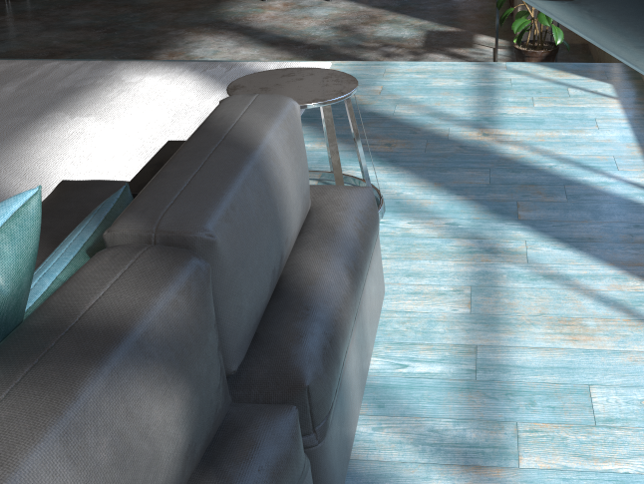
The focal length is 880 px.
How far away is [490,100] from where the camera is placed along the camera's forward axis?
4.29 metres

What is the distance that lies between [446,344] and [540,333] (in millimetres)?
269

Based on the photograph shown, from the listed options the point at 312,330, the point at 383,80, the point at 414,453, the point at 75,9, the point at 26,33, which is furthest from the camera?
the point at 75,9

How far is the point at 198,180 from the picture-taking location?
5.73 ft

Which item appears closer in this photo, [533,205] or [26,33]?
[533,205]

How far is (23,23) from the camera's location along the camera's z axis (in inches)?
331

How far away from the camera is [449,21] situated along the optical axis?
782 centimetres

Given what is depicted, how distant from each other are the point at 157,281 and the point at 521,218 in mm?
1943

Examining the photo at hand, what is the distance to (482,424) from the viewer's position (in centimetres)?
210

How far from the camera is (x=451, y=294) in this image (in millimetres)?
2647

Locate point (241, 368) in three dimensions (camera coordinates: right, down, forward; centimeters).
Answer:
(-15, 24, 175)

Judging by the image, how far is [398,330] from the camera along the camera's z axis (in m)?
2.49

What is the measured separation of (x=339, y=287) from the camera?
79.4 inches

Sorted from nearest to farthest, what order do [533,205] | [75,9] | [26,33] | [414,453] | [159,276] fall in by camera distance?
[159,276], [414,453], [533,205], [26,33], [75,9]

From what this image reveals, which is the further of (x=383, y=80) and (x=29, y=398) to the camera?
(x=383, y=80)

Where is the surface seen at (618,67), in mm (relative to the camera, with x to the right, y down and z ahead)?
(1631, -958, 4713)

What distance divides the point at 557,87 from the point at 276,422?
3314mm

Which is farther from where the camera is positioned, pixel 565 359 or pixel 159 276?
pixel 565 359

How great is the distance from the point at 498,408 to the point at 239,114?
94 cm

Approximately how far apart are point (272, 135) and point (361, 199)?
48 centimetres

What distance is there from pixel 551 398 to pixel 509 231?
3.07 ft

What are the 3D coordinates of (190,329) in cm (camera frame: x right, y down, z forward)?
(-20, 14, 141)

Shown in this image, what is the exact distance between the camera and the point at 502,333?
2442 mm
